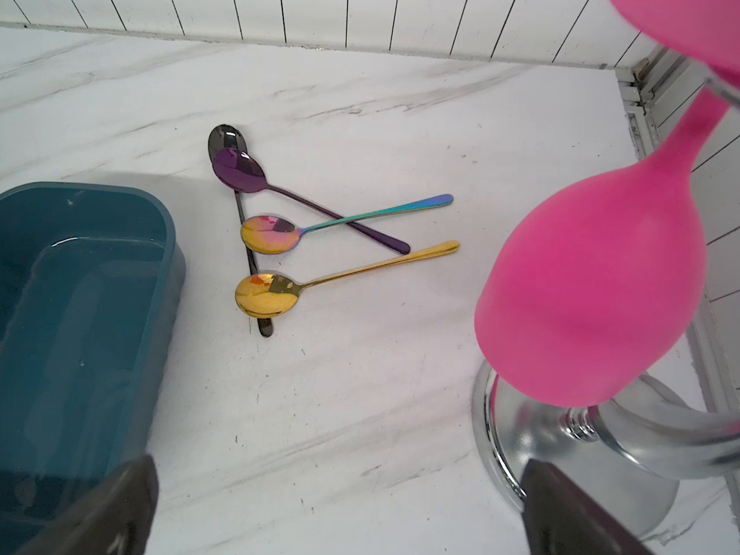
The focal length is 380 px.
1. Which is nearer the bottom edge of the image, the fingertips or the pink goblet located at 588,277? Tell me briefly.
The fingertips are nearer the bottom of the image than the pink goblet located at 588,277.
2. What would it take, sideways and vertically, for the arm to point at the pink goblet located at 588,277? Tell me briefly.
Approximately 9.4 centimeters to the right and 1.9 centimeters up.
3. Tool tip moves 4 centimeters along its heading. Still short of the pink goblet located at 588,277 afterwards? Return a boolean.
True
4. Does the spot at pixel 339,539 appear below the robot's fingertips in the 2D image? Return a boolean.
True.
